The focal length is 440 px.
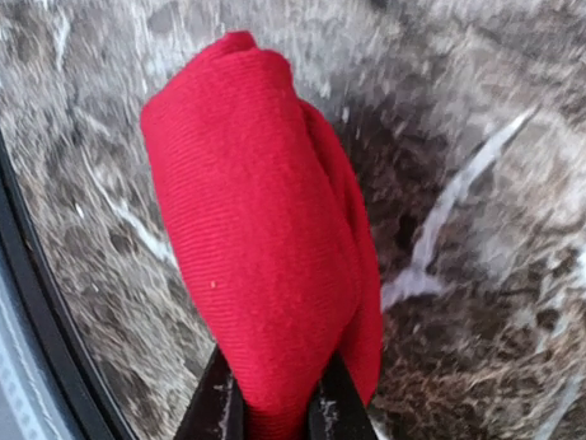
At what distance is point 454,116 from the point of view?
9.5cm

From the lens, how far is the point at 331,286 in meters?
0.067

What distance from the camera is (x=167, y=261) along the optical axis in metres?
0.144

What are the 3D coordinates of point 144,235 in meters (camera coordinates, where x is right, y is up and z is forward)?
(-0.053, -0.006, 0.150)

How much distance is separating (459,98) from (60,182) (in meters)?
0.172

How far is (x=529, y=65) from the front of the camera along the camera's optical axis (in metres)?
0.084

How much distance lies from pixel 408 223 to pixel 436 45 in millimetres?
44

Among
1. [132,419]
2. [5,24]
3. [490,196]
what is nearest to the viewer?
[490,196]

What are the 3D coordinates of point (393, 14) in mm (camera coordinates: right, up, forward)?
(26, 52, 100)

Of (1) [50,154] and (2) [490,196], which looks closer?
(2) [490,196]

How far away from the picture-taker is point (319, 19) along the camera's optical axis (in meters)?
0.111

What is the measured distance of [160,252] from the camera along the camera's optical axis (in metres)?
0.146

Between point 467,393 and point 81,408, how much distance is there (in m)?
0.177

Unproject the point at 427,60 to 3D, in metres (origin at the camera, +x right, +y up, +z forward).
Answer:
(0.033, 0.038, 0.097)

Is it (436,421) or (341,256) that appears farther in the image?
(436,421)

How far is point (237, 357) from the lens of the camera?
0.066 meters

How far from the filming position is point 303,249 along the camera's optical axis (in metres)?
0.065

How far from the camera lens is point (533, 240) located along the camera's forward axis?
0.086 m

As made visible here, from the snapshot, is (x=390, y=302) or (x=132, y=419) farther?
(x=132, y=419)

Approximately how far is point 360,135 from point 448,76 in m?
0.026

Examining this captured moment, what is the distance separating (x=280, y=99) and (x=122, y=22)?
0.426ft

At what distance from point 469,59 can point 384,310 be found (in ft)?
0.210

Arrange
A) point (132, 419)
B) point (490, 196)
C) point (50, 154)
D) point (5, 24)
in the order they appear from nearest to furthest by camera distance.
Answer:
point (490, 196)
point (132, 419)
point (50, 154)
point (5, 24)
